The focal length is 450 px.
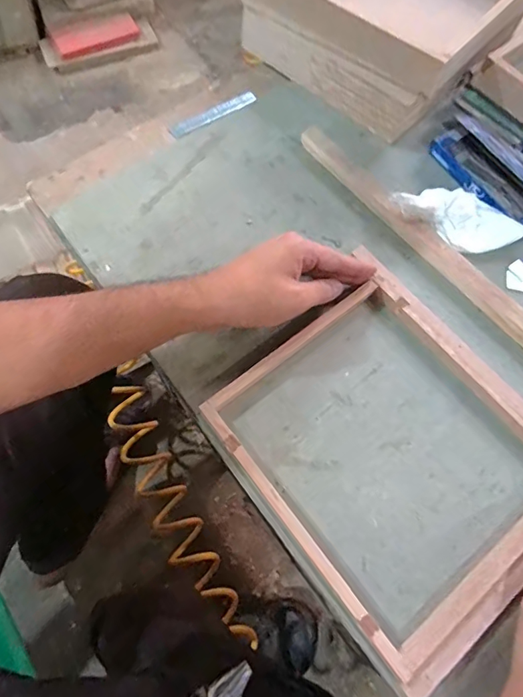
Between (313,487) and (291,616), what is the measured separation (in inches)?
18.69

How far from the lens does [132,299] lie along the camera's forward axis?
298 mm

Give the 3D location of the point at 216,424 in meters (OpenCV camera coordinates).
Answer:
(-0.034, 0.054, 0.333)

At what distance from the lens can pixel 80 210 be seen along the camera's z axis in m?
0.404

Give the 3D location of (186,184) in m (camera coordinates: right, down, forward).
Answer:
(-0.074, -0.160, 0.430)

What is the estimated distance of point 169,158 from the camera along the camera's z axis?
1.454 feet

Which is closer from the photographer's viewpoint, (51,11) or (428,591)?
(428,591)

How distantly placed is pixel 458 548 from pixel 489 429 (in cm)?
9.2

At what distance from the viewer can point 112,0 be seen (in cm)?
113.2

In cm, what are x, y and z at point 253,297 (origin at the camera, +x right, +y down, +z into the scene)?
(-0.6, -3.6, 31.3)

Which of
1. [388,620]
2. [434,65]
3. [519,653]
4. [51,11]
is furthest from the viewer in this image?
[51,11]

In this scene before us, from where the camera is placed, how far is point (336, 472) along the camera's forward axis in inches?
13.42

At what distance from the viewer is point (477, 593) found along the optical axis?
0.308 m

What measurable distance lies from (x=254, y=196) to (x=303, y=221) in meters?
0.054

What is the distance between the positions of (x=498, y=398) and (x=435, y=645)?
0.571 feet

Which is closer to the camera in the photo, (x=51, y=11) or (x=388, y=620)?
(x=388, y=620)

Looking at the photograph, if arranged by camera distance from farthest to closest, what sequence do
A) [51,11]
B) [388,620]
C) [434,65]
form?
[51,11]
[434,65]
[388,620]

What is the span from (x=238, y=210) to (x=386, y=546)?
0.991 ft

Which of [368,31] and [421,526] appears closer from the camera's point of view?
[421,526]

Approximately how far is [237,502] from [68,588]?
294mm

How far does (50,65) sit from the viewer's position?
113.2 cm

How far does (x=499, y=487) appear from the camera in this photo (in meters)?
0.347

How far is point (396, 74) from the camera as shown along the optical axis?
0.416 meters
